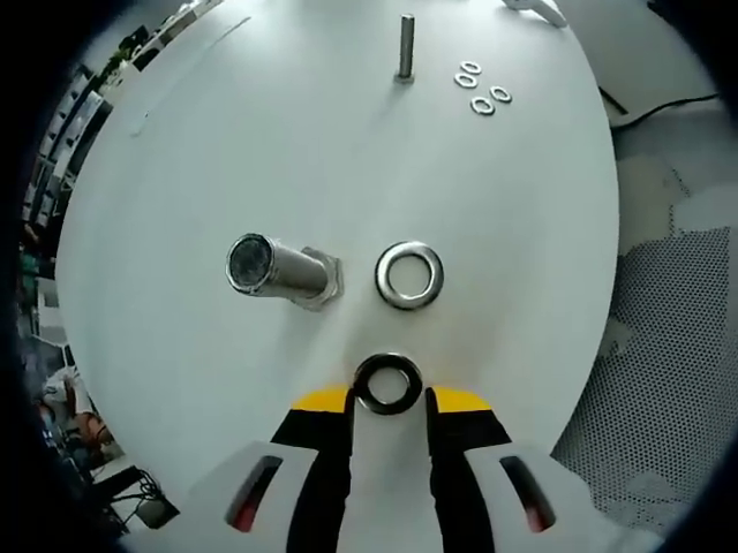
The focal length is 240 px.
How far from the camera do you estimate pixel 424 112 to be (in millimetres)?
136

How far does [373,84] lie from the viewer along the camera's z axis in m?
0.139

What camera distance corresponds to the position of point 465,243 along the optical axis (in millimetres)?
127

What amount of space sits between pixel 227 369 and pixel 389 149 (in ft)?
0.560

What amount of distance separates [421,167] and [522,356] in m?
0.125

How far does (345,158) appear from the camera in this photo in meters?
0.133

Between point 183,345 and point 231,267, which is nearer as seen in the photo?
point 231,267

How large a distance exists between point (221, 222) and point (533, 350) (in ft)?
0.694

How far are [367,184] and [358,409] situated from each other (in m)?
0.126

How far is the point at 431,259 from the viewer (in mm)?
126

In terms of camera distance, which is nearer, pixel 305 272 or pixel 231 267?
pixel 231 267

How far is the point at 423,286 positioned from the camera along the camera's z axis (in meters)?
0.126

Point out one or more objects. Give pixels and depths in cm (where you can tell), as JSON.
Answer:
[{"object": "white bench", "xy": [231, 138], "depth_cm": 13.8}, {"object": "dark metal ring washer", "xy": [389, 384]}]

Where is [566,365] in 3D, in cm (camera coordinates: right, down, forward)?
(11.6, 5.5, 12.0)

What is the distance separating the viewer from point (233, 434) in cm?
11.9

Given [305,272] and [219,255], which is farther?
[219,255]

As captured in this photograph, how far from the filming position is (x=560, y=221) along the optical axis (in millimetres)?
128

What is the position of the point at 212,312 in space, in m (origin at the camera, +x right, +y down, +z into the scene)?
(-0.112, 0.020, 0.127)
